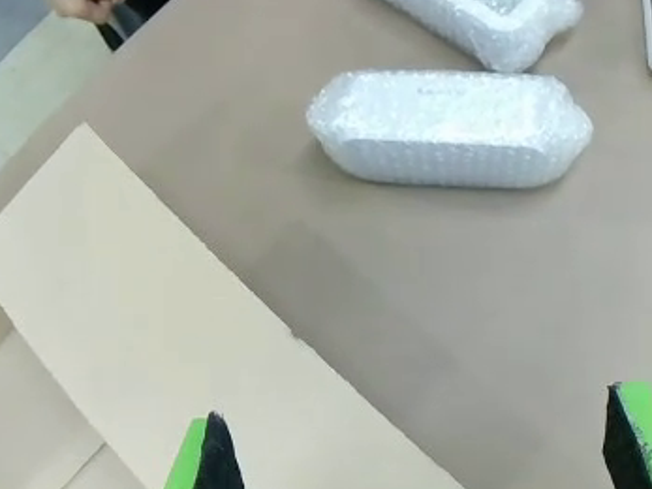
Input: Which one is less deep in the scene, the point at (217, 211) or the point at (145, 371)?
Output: The point at (145, 371).
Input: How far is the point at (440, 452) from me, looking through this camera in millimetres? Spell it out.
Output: Four hundred thirty millimetres.
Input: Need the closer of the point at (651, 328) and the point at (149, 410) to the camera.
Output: The point at (149, 410).
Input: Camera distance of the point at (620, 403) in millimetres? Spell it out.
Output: One hundred twenty-four millimetres.
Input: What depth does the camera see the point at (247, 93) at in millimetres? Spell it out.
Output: Five hundred twenty-three millimetres.
